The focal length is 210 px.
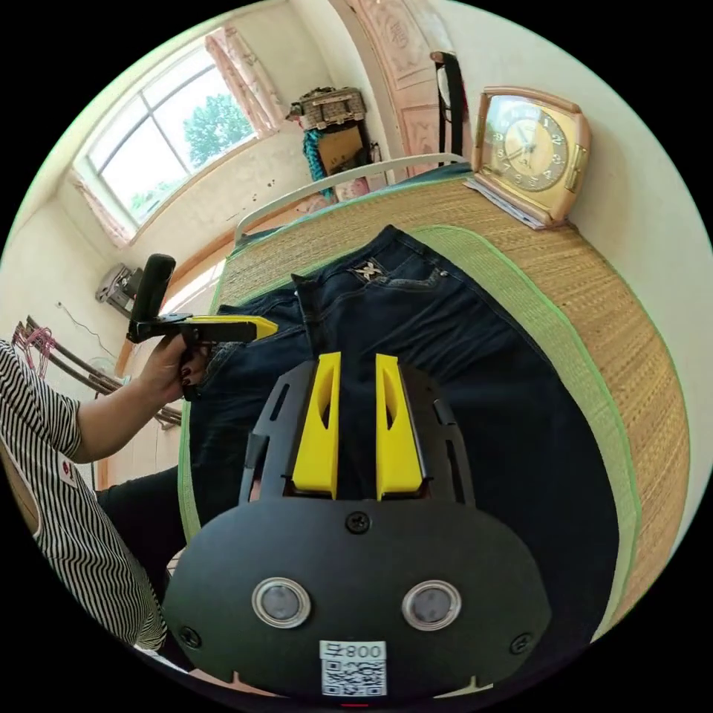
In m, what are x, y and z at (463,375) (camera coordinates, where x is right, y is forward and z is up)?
(0.107, 0.196, -0.014)

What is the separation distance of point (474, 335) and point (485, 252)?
0.563 feet

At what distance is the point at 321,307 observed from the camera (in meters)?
0.28

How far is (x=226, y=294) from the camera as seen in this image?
391 millimetres

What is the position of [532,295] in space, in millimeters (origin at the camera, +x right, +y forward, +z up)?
(235, 213, 89)

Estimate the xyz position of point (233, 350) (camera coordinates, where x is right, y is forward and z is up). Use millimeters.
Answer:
(-189, 275, 17)

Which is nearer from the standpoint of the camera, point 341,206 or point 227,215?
point 341,206

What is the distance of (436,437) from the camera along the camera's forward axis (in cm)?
7.2

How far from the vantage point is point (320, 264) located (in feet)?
1.12

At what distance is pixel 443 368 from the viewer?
0.20 m

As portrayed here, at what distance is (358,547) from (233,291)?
19.18 inches

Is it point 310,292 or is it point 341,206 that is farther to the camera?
point 341,206

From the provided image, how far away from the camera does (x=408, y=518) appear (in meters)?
0.04

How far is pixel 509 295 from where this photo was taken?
224 millimetres

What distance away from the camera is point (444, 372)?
20.4cm

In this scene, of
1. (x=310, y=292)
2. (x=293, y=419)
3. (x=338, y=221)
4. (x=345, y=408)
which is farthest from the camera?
(x=338, y=221)

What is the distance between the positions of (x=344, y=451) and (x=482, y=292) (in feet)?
0.81

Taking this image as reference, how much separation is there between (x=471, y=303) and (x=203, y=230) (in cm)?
271.8

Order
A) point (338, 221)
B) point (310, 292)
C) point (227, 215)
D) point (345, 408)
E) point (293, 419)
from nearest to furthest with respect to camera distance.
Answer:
point (293, 419) < point (345, 408) < point (310, 292) < point (338, 221) < point (227, 215)

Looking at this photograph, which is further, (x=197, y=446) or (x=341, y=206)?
(x=341, y=206)

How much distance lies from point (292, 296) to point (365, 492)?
0.918ft

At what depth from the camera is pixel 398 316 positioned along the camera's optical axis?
0.804 feet

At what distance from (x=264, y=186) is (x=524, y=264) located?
231.5 centimetres
